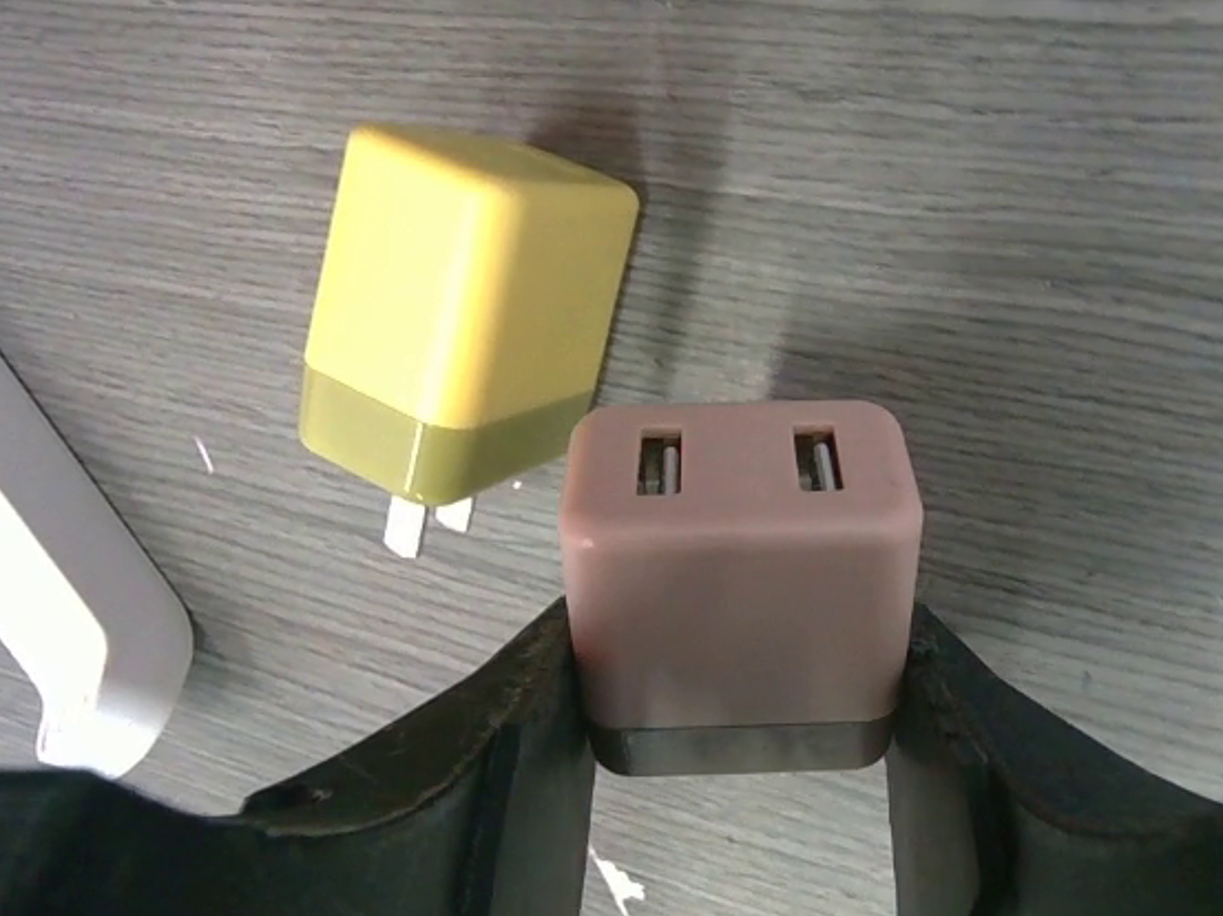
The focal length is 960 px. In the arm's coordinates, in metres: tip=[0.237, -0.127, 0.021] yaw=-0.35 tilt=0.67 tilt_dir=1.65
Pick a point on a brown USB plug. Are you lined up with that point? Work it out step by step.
Brown USB plug: at (741, 505)
Where the gripper would land if lowered straight down: (735, 632)
Offset right in the picture ~ 0.014 m
Offset up in the picture ~ 0.029 m
Picture right, in the arm's axes = (cos(yaw), sin(yaw)) = (cos(-0.35), sin(-0.35)) = (0.939, -0.343)
Picture up, in the arm's axes = (-sin(yaw), cos(yaw)) = (0.343, 0.939)
Move = offset right * picture right + offset up * picture up = 0.014 * (0.939, -0.343) + 0.029 * (0.343, 0.939) = (0.023, 0.022) m
New position = tip + move = (0.237, -0.127) + (0.023, 0.022) = (0.260, -0.105) m
Distance to move = sqrt(0.023**2 + 0.022**2) = 0.032 m
Lined up (within 0.02 m)? 0.032 >= 0.02, so no
